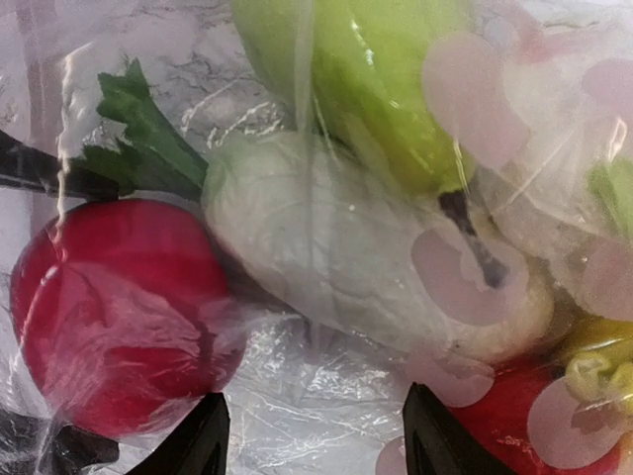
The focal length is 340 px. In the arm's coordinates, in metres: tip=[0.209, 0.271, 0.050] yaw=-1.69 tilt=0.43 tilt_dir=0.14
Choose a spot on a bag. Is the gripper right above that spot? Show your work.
Bag: pixel (326, 397)
Where the gripper would land: (326, 354)
Offset right in the image ~ 0.001 m
Offset up in the image ~ -0.021 m
Image right, in the arm's axes = (cos(yaw), sin(yaw)) = (cos(-1.69), sin(-1.69)) = (-0.119, -0.993)
Image up, in the arm's axes = (-sin(yaw), cos(yaw)) = (0.993, -0.119)
Move = offset right * image right + offset up * image up = 0.001 * (-0.119, -0.993) + (-0.021) * (0.993, -0.119) = (-0.021, 0.002) m
Target = tip + move = (0.209, 0.271) + (-0.021, 0.002) = (0.188, 0.273) m
Length of the move = sqrt((-0.021)**2 + 0.002**2) = 0.021 m
Lined up (within 0.02 m)? 0.021 >= 0.02, so no
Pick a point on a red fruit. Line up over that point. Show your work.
Red fruit: pixel (110, 308)
Where the gripper would land: (326, 354)
Offset right in the image ~ -0.050 m
Offset up in the image ~ 0.033 m
Image right, in the arm's axes = (cos(yaw), sin(yaw)) = (cos(-1.69), sin(-1.69)) = (-0.119, -0.993)
Image up, in the arm's axes = (-sin(yaw), cos(yaw)) = (0.993, -0.119)
Move = offset right * image right + offset up * image up = -0.050 * (-0.119, -0.993) + 0.033 * (0.993, -0.119) = (0.039, 0.046) m
Target = tip + move = (0.209, 0.271) + (0.039, 0.046) = (0.248, 0.317) m
Length of the move = sqrt(0.039**2 + 0.046**2) = 0.060 m
Already lined up (within 0.02 m)? 0.060 >= 0.02, so no
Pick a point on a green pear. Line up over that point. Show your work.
Green pear: pixel (376, 89)
Where the gripper would land: (326, 354)
Offset right in the image ~ 0.015 m
Offset up in the image ~ 0.078 m
Image right, in the arm's axes = (cos(yaw), sin(yaw)) = (cos(-1.69), sin(-1.69)) = (-0.119, -0.993)
Image up, in the arm's axes = (-sin(yaw), cos(yaw)) = (0.993, -0.119)
Move = offset right * image right + offset up * image up = 0.015 * (-0.119, -0.993) + 0.078 * (0.993, -0.119) = (0.076, -0.024) m
Target = tip + move = (0.209, 0.271) + (0.076, -0.024) = (0.285, 0.247) m
Length of the move = sqrt(0.076**2 + (-0.024)**2) = 0.080 m
Already lined up (within 0.02 m)? 0.080 >= 0.02, so no
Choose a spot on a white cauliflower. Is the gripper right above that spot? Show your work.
White cauliflower: pixel (336, 238)
Where the gripper would land: (326, 354)
Offset right in the image ~ 0.007 m
Offset up in the image ~ 0.051 m
Image right, in the arm's axes = (cos(yaw), sin(yaw)) = (cos(-1.69), sin(-1.69)) = (-0.119, -0.993)
Image up, in the arm's axes = (-sin(yaw), cos(yaw)) = (0.993, -0.119)
Move = offset right * image right + offset up * image up = 0.007 * (-0.119, -0.993) + 0.051 * (0.993, -0.119) = (0.050, -0.013) m
Target = tip + move = (0.209, 0.271) + (0.050, -0.013) = (0.259, 0.258) m
Length of the move = sqrt(0.050**2 + (-0.013)**2) = 0.052 m
Lined up (within 0.02 m)? 0.052 >= 0.02, so no
